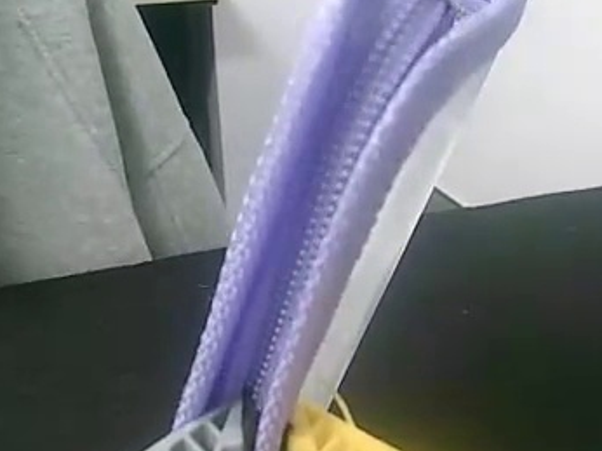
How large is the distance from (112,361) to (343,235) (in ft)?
0.928

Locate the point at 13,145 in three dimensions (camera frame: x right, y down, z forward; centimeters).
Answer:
(-16.9, -4.6, 47.8)

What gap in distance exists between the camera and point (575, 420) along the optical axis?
336 millimetres

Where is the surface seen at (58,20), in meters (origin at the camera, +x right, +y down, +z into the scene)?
(-0.137, -0.115, 0.464)

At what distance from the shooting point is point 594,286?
0.442 metres

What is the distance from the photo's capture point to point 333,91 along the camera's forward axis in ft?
0.412

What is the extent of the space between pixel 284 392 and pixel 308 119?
0.144ft

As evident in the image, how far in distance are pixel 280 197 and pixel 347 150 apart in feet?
0.043

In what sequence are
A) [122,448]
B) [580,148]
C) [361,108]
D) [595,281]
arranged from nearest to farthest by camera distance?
[361,108] → [122,448] → [595,281] → [580,148]

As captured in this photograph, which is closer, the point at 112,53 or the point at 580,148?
the point at 112,53

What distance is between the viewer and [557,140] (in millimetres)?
1195

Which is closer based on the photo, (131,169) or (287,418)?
(287,418)

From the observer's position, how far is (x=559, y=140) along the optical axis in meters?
1.191

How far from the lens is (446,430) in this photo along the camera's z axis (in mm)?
331

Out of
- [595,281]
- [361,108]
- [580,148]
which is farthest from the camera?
[580,148]

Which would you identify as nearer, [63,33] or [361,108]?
[361,108]

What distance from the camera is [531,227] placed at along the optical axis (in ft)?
1.677

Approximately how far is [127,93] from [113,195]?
0.218 feet

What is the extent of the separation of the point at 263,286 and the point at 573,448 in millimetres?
235

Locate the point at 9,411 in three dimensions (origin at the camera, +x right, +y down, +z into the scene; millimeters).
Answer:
(-128, 82, 351)

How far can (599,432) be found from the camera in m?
0.328

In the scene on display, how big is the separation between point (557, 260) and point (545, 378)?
0.123 m

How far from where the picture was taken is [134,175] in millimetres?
524
